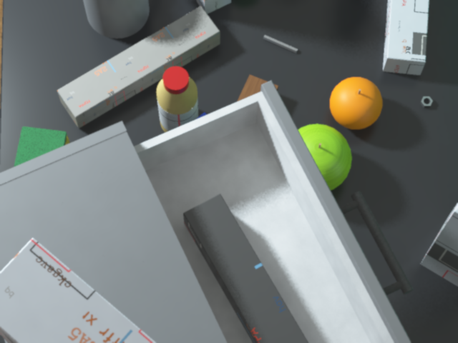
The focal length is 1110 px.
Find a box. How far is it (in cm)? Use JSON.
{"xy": [139, 66], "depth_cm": 138.3}
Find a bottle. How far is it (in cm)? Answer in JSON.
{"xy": [177, 98], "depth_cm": 129.5}
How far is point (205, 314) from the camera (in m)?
1.03
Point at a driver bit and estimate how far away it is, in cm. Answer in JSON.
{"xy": [280, 43], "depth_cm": 143.0}
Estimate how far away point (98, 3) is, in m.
1.36
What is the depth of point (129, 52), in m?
1.39
